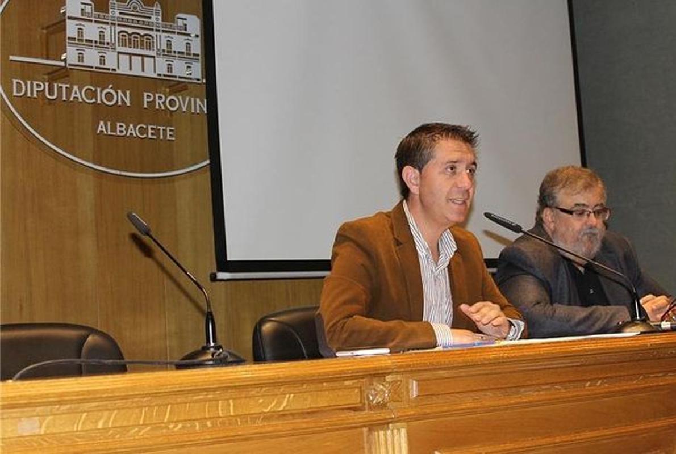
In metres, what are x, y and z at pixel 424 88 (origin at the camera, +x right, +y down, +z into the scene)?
(0.38, -0.61, 4.51)

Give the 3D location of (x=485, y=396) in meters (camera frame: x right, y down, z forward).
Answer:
(0.29, 0.34, 2.05)

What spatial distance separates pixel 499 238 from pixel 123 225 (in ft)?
5.69

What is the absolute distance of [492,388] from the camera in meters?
2.06

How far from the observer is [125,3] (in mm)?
3875

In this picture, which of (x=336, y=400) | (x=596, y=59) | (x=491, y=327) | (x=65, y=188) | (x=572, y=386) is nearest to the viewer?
(x=336, y=400)

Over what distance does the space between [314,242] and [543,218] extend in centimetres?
92

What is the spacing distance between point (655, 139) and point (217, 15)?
2253 millimetres

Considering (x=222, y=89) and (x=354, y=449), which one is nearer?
(x=354, y=449)

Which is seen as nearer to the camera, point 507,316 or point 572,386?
point 572,386

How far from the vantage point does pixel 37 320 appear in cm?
356

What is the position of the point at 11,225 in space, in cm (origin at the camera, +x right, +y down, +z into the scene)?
(-113, 0, 354)

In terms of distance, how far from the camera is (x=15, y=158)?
11.7 ft

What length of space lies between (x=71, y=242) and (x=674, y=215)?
276cm

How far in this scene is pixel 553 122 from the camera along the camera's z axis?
195 inches

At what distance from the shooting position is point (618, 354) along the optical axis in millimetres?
2316

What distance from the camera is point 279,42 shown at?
159 inches

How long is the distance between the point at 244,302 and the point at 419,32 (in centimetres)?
143

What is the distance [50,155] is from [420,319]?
5.11ft

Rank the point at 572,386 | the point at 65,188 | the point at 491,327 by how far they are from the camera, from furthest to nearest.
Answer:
the point at 65,188 → the point at 491,327 → the point at 572,386

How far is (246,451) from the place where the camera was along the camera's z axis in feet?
5.46

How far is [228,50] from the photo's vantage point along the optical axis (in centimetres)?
388
